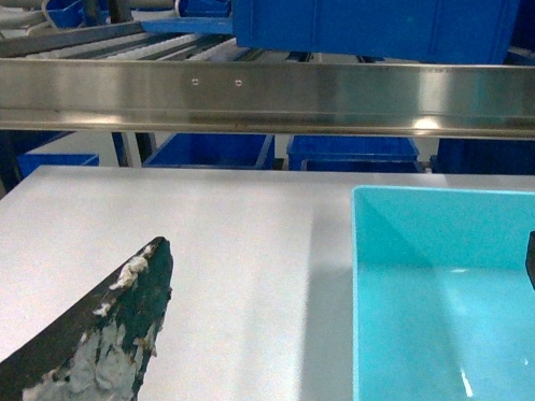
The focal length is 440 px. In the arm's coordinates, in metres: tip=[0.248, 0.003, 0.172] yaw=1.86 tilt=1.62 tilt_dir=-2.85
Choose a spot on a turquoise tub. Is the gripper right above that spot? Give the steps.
Turquoise tub: at (451, 328)
Spot straight below the gripper: below the picture
Error right in the picture ≈ 0.119 m
Error up in the picture ≈ 0.204 m
Picture right, in the arm's axes = (cos(yaw), sin(yaw)) = (cos(1.86), sin(1.86)) = (-0.285, 0.958)
Picture up, in the arm's axes = (-sin(yaw), cos(yaw)) = (-0.958, -0.285)
Move = error right · picture right + error up · picture up = 0.119 · (-0.285, 0.958) + 0.204 · (-0.958, -0.285) = (-0.229, 0.056) m
Goal = tip + move = (0.248, 0.003) + (-0.229, 0.056) = (0.019, 0.059) m
Distance to move = √((-0.229)² + 0.056²) = 0.236 m
Lined up (within 0.02 m)? 0.236 ≥ 0.02, so no
